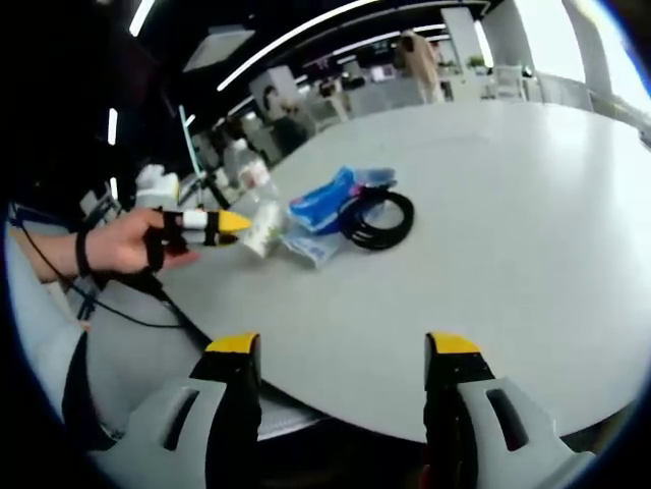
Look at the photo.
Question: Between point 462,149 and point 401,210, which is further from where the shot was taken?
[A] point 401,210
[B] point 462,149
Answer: B

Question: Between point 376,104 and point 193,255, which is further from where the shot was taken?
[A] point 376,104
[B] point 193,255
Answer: A

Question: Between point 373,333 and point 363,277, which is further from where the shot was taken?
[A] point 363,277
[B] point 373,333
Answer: A

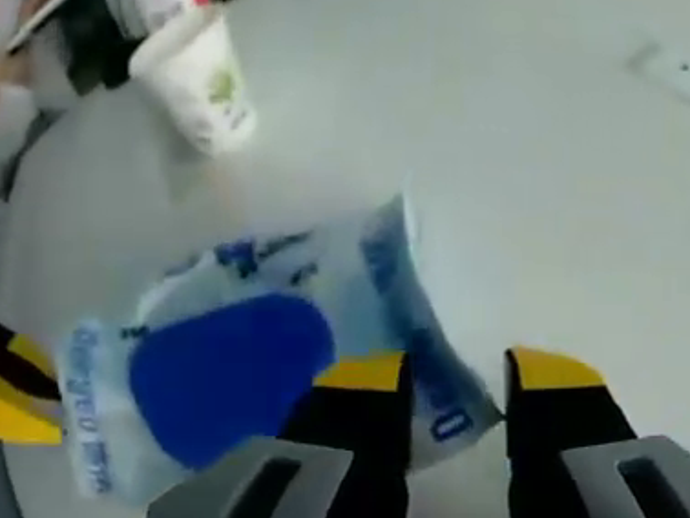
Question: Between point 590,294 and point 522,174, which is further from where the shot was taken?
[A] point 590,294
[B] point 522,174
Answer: B

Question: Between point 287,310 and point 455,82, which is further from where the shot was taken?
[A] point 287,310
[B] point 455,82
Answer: B

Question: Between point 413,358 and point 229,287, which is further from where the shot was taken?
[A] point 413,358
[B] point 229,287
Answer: B

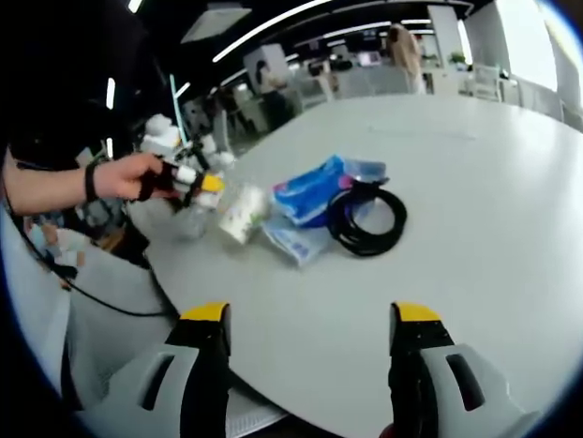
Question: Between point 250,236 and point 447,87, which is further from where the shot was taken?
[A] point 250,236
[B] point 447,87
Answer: B

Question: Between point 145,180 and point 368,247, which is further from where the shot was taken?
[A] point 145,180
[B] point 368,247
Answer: A

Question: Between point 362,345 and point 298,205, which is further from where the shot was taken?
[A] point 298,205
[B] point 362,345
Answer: A

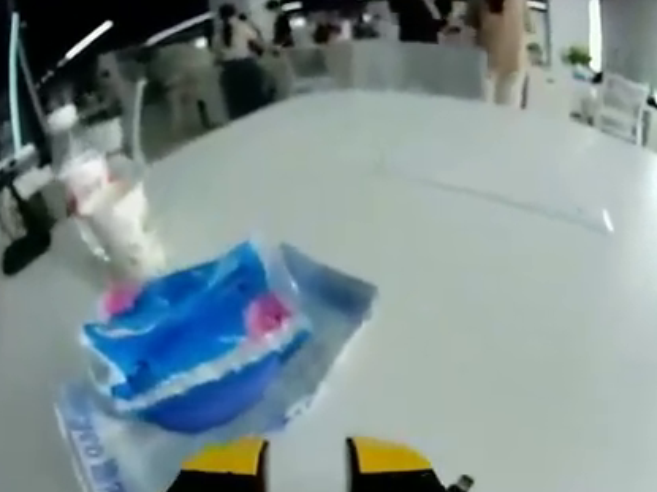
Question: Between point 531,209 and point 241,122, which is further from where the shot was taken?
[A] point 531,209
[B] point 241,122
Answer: B

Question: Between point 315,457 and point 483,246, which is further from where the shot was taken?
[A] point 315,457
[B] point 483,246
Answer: B

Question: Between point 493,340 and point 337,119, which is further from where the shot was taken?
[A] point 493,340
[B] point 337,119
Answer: B

